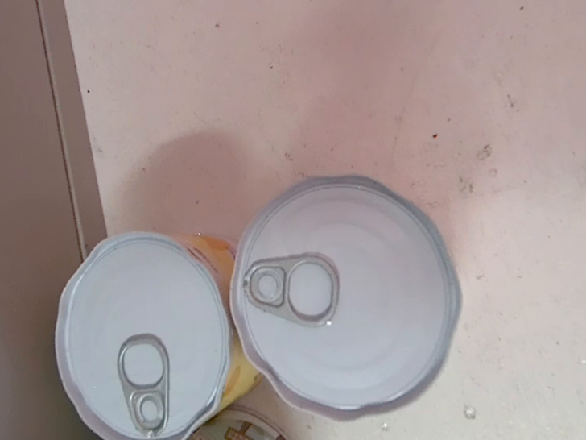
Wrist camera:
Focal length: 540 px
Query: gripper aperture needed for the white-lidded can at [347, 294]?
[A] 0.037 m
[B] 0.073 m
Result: B
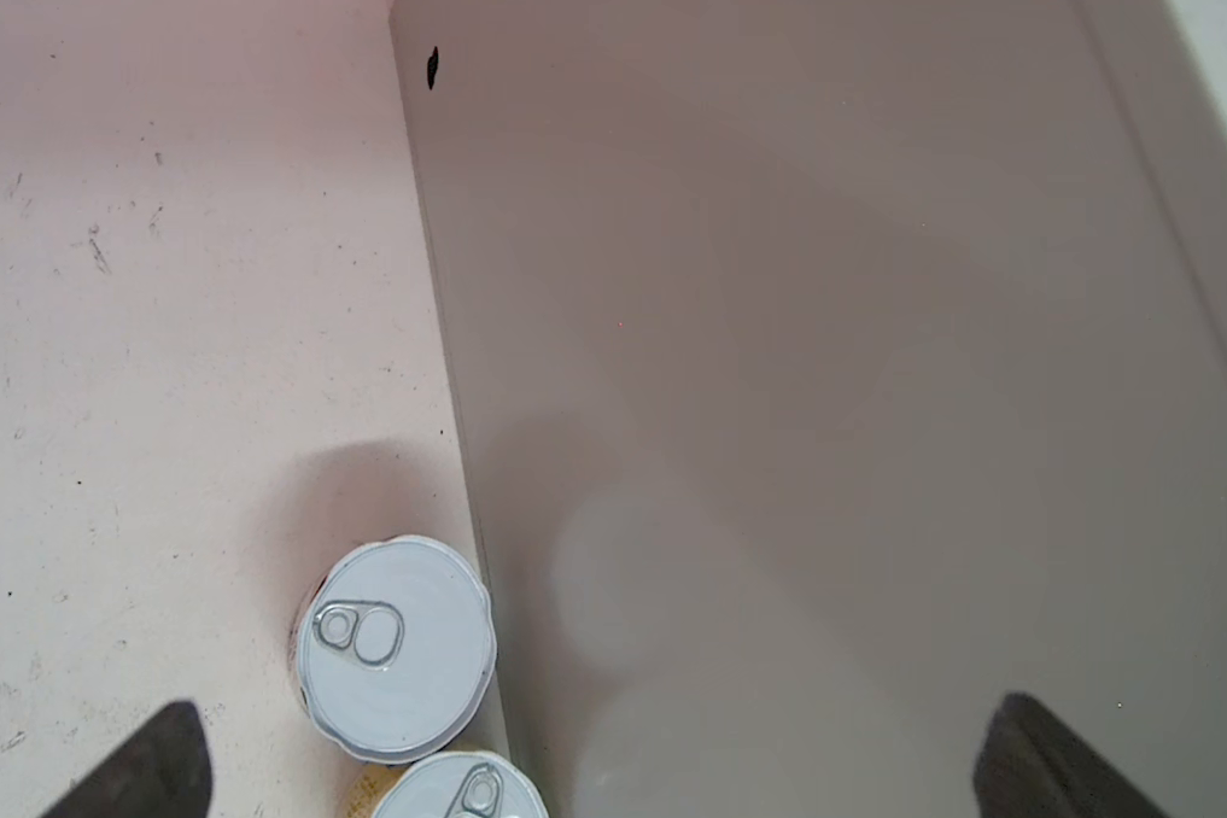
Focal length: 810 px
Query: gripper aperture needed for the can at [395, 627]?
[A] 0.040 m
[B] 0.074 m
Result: B
